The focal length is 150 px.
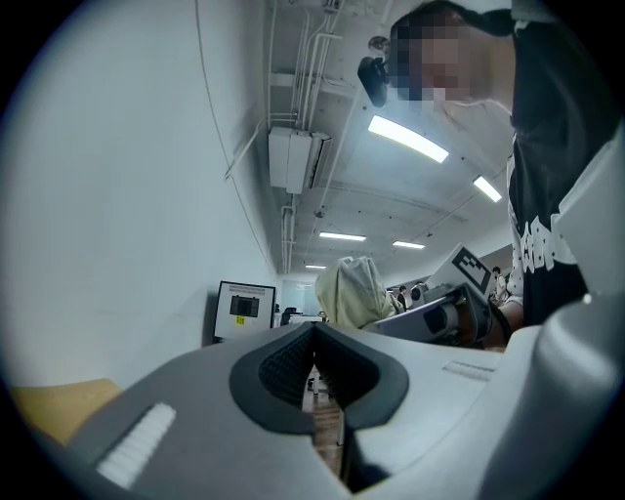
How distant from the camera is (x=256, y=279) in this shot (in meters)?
2.582

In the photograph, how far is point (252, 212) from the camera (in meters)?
2.050

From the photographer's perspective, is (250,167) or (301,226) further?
(301,226)

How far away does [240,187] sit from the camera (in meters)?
1.434

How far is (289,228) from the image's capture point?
325.3 centimetres

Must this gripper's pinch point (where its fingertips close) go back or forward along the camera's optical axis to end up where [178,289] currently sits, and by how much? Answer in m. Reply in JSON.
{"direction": "forward", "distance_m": 0.515}

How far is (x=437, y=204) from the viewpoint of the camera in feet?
9.863

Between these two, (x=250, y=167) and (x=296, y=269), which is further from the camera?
(x=296, y=269)

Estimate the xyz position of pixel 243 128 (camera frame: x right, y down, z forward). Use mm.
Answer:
(-675, -1208, 1158)

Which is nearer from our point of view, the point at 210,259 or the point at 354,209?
the point at 210,259

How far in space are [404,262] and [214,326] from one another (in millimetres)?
6213

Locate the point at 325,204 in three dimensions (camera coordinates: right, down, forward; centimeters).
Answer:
(38.1, -113.5, 370.4)

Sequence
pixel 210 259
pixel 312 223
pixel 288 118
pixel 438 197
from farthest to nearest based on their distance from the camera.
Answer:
pixel 312 223 > pixel 438 197 > pixel 288 118 > pixel 210 259

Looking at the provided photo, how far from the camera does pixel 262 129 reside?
163.4 centimetres

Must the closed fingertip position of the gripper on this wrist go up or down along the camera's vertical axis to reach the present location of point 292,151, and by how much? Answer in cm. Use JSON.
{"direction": "up", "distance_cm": 128.7}

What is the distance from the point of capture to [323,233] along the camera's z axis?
3.667 metres

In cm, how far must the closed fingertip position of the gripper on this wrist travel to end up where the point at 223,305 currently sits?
107.2

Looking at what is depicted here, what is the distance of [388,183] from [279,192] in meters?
2.392

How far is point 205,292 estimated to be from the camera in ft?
3.000

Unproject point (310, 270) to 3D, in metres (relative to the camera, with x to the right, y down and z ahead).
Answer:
(-0.037, 0.922, 5.903)

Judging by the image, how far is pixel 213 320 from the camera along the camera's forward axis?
3.303 ft

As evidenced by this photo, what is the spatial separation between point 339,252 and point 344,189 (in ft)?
11.486

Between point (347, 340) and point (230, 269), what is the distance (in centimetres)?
158.3

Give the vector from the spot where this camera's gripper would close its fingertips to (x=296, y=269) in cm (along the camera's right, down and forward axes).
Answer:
(-59.3, 78.1, 572.4)

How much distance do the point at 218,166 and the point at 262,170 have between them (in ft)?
5.289

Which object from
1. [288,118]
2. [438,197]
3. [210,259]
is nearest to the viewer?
[210,259]

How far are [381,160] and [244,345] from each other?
3.051 m
